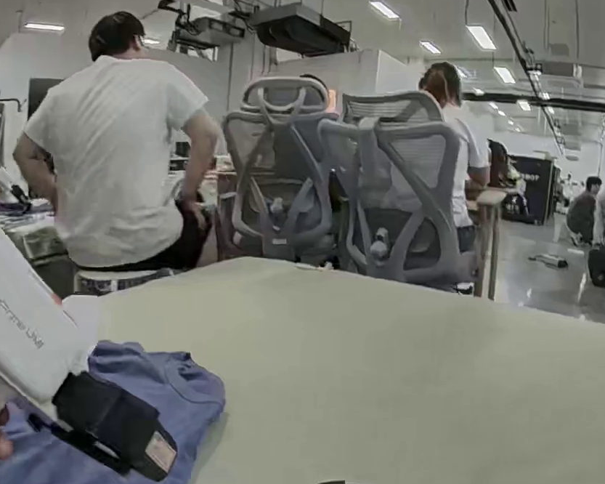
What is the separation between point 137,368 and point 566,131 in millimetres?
8164

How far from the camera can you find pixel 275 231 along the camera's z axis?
182.1cm

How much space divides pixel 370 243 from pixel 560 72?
25.172ft

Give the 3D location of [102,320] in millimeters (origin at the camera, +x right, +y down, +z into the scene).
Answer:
(-428, 153, 810)

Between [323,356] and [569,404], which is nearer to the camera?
[569,404]

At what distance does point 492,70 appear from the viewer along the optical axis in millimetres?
7273

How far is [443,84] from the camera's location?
1618 mm

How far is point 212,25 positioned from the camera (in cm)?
694.0

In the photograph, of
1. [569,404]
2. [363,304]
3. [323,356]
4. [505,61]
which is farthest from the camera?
[505,61]

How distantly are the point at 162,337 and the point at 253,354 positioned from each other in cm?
19.6

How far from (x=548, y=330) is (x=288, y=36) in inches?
282.28

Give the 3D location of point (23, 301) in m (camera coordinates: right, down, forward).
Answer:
(-0.180, 0.031, 0.227)

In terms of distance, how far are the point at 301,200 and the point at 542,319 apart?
120.0 centimetres

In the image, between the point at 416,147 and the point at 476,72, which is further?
the point at 476,72

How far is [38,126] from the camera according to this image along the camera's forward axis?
114.9cm

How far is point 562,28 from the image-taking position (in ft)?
20.162

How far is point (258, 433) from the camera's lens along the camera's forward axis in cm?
43.9

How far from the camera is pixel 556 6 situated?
5795mm

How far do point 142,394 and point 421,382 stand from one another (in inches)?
15.19

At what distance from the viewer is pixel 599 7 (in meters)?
5.217

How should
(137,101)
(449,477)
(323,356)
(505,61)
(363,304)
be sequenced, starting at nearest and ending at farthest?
(449,477) → (323,356) → (363,304) → (137,101) → (505,61)

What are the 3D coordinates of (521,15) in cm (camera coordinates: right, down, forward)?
(392.3, -447.8, 644.5)

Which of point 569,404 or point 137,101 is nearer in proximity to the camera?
point 569,404
